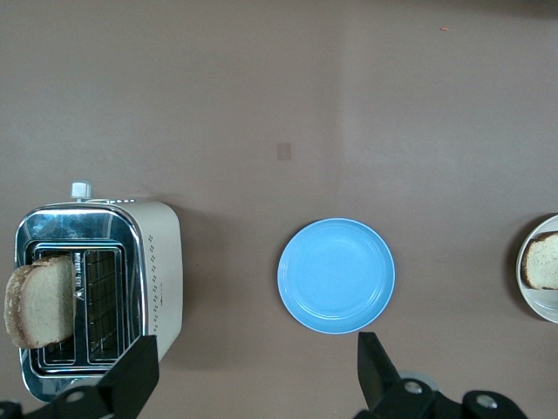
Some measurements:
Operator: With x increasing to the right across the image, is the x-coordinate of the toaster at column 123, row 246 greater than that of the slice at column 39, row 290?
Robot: Yes
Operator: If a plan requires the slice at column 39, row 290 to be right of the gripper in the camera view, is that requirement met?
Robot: No
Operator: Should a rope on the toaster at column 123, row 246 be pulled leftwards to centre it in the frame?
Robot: No
